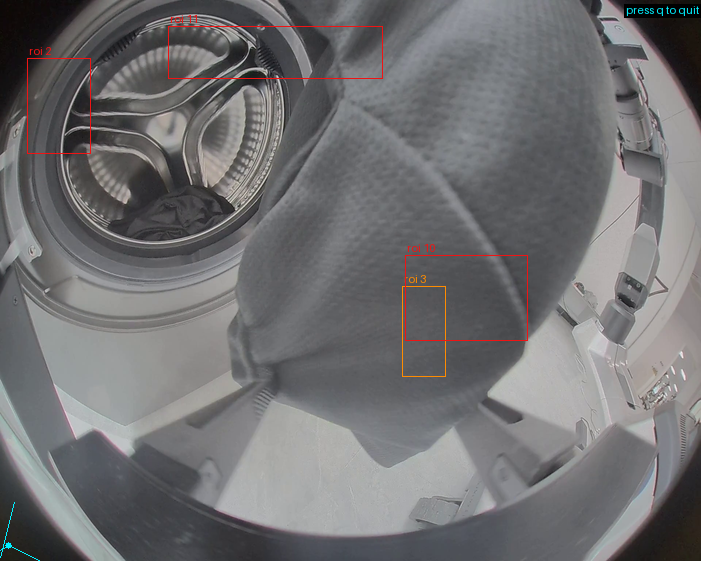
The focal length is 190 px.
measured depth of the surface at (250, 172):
444 millimetres
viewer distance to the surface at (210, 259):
211 millimetres
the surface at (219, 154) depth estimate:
346 millimetres
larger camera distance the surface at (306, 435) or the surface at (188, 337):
the surface at (306, 435)
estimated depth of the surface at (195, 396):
300 millimetres
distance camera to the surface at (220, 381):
349 millimetres
